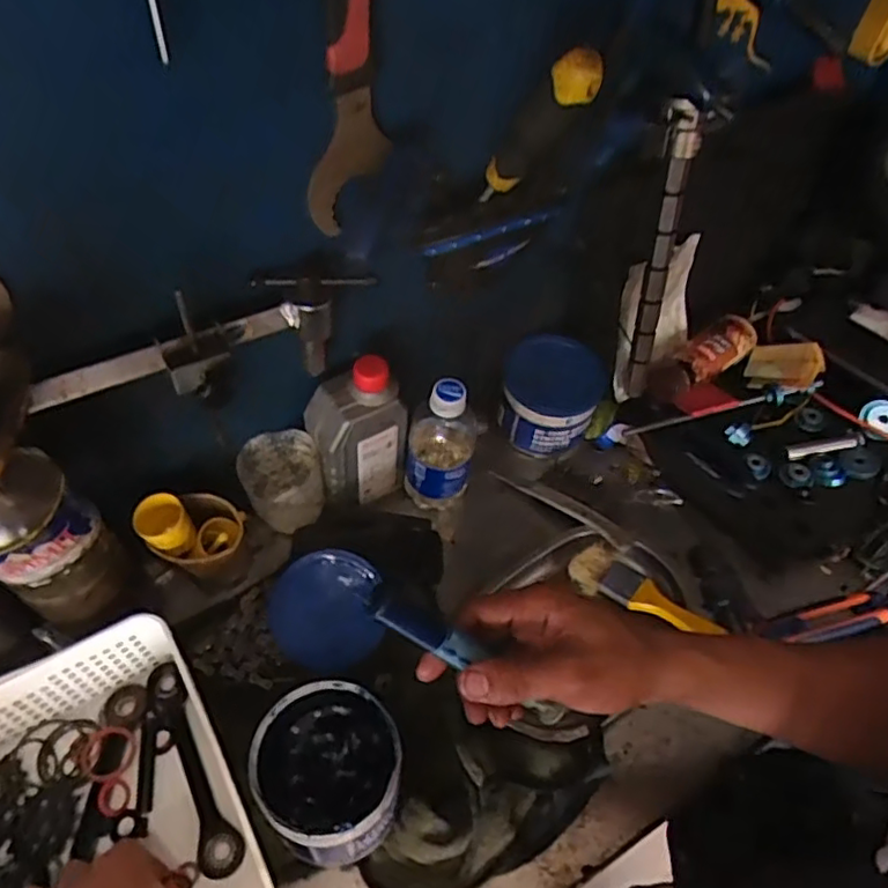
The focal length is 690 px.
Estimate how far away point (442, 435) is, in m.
0.618
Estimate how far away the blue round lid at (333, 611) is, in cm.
59.5
